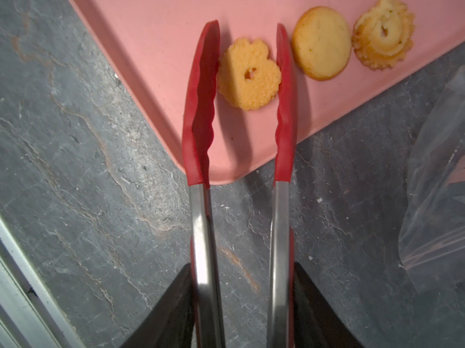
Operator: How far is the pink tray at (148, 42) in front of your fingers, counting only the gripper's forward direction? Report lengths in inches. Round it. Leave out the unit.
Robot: 3
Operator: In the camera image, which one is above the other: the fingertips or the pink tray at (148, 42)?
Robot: the pink tray at (148, 42)
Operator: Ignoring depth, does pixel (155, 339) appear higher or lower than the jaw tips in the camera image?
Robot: lower
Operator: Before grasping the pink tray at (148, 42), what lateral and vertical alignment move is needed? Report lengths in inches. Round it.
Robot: left: 2; up: 4
